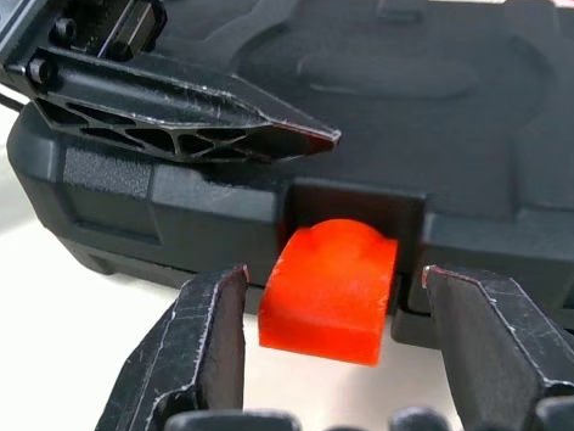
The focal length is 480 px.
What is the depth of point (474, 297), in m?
0.083
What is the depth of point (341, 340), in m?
0.110
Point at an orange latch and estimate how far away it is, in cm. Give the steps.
Location: (330, 291)
Opposite edges: (269, 276), (390, 298)
Span in pixels = sqrt((390 - 269)^2 + (298 - 276)^2) = 123 px
Physical span: about 3.0 cm
Depth = focal length * physical span / span in pixels = 480 * 3.0 / 123 = 11.7 cm
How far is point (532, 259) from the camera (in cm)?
11.7
